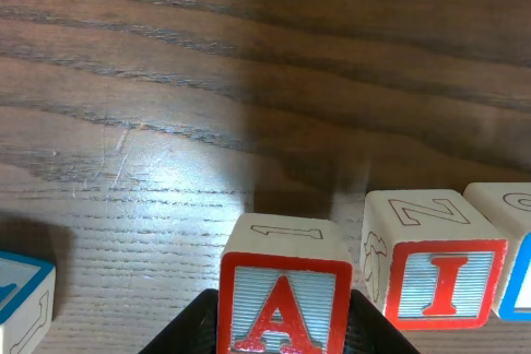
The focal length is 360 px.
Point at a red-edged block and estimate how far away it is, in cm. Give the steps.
Position in the image: (451, 252)
Endpoints: (390, 285), (496, 285)
Size in the image = 496 - 390 = 106 px
True size ~ 2.8 cm
Depth = focal length * true size / size in the image = 360 * 2.8 / 106 = 9.5 cm
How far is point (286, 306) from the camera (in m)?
0.08
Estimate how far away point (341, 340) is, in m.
0.08
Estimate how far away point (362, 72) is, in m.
0.10
